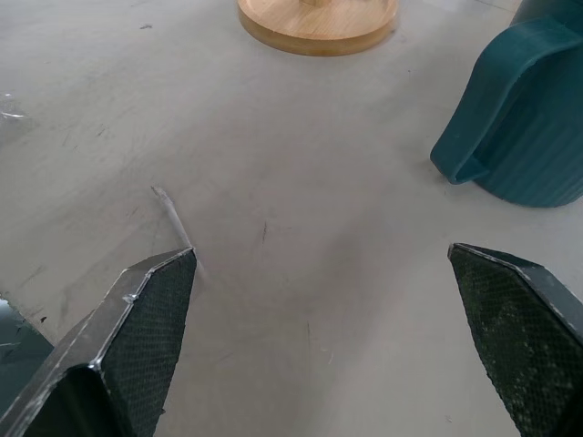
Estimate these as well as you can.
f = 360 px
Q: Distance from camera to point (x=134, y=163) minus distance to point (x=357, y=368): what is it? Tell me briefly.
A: Roughly 5.6 cm.
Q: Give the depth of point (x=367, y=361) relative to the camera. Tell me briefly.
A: About 13.5 cm.
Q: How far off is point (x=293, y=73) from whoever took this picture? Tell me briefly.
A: Around 23.3 cm.
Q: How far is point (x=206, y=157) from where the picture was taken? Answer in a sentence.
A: It's roughly 19.3 cm from the lens.
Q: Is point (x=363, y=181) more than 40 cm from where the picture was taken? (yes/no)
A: no
